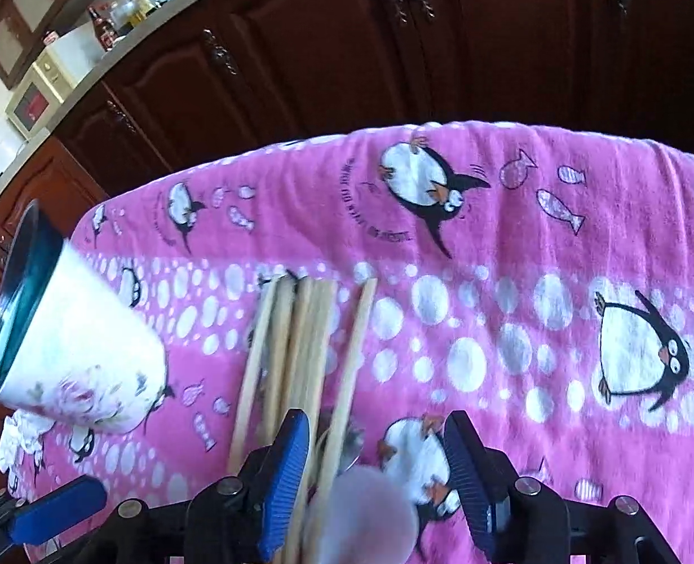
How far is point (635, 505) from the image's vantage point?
51mm

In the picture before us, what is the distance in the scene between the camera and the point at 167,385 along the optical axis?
0.684 ft

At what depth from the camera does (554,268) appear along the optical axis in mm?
138

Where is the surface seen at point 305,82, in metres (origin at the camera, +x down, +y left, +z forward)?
(-0.460, 0.100, 0.700)

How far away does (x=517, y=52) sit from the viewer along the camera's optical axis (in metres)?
0.52

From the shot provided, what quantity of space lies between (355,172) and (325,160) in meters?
0.02

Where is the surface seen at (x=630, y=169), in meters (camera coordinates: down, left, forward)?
(-0.060, -0.132, 0.119)

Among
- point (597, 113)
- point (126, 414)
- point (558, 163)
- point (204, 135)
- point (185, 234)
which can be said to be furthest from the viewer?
point (204, 135)

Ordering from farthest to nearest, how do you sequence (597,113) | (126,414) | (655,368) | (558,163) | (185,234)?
1. (597,113)
2. (185,234)
3. (126,414)
4. (558,163)
5. (655,368)

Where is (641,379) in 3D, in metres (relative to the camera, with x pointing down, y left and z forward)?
(0.038, -0.129, 0.107)

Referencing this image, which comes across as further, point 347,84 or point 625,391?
point 347,84

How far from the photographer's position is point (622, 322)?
0.390 feet

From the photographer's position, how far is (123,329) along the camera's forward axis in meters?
0.19

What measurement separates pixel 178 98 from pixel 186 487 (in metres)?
0.92

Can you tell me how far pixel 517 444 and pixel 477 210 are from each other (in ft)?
0.35

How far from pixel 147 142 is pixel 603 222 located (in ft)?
3.69

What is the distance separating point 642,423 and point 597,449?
0.082 ft

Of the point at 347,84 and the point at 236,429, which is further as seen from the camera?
the point at 347,84

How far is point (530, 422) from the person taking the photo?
0.400 feet

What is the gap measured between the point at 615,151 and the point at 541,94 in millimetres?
638

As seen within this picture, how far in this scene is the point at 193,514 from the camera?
0.06 metres

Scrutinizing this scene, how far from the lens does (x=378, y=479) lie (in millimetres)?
127

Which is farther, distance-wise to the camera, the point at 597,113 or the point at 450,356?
the point at 597,113
